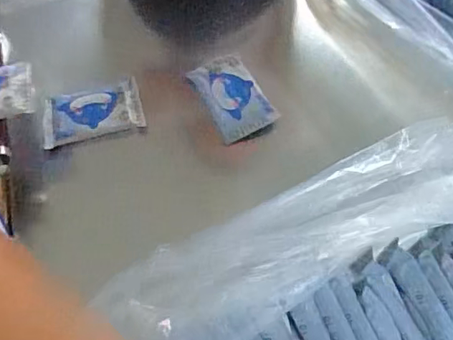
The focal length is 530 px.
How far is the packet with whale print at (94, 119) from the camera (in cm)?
74.9
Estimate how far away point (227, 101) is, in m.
0.752
